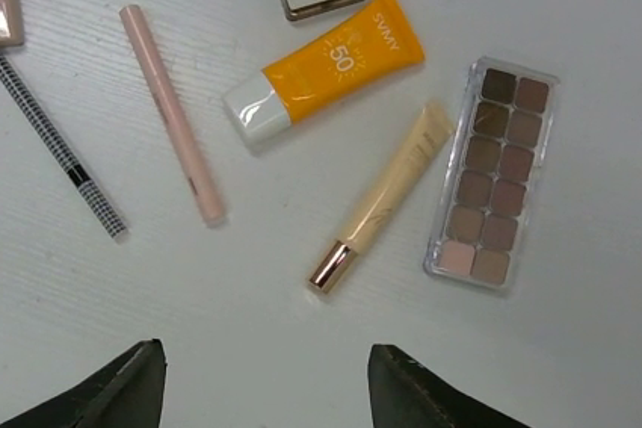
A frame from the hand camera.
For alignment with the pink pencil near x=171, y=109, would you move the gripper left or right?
Left for the pink pencil near x=171, y=109.
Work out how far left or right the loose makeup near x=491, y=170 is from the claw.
Approximately 13.1 centimeters right.
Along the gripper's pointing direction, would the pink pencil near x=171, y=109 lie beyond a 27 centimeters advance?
No
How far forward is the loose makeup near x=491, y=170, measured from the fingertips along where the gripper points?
I'd say 18.9 centimeters.
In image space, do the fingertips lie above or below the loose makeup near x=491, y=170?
The fingertips appear below the loose makeup near x=491, y=170 in the picture.
